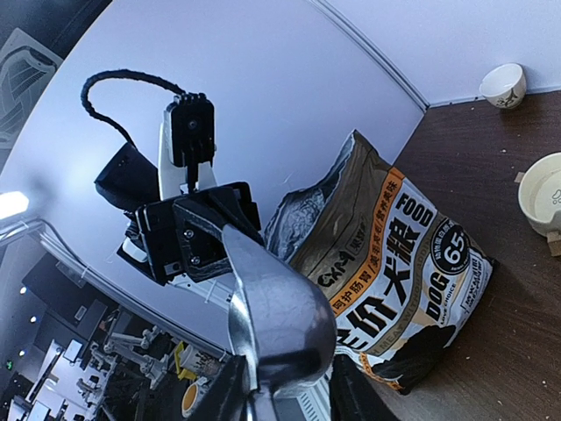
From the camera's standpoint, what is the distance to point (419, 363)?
31.0 centimetres

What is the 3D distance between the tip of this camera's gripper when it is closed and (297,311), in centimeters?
2.0

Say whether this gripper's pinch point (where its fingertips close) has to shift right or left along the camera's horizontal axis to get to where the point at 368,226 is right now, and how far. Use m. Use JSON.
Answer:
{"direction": "right", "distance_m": 0.076}

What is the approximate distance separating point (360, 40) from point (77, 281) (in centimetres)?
115.1

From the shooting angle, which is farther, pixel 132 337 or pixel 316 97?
pixel 132 337

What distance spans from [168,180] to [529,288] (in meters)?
0.457

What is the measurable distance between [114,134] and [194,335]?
610mm

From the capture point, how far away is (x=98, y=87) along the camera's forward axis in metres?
0.637

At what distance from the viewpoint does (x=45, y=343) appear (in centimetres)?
299.3

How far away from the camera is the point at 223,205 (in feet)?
0.692

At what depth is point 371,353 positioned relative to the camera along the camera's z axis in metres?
0.277

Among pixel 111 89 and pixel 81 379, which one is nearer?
pixel 111 89

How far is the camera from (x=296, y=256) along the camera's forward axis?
0.257m

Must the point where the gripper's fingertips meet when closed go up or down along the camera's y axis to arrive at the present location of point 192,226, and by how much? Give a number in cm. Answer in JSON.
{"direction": "up", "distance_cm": 4.2}

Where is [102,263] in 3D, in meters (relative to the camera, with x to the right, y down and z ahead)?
(-0.506, 0.153, 0.712)

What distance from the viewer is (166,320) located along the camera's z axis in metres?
0.778

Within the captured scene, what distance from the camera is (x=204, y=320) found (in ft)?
2.654

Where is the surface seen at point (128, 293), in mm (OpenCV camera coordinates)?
(-445, 241, 743)

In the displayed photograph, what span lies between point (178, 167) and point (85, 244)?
68.4cm

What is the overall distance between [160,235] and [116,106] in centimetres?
62.9

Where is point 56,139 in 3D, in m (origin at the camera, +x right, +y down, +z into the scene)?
(-0.621, -0.189, 0.628)

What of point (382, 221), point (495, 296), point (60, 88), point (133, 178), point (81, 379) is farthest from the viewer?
point (81, 379)

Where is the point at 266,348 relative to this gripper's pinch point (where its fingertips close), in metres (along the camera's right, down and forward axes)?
(-0.008, -0.010, -0.004)

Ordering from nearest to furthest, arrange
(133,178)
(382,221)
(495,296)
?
1. (133,178)
2. (382,221)
3. (495,296)

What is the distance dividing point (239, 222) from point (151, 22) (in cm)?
75.3

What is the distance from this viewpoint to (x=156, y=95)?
0.681 m

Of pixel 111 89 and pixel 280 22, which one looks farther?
pixel 280 22
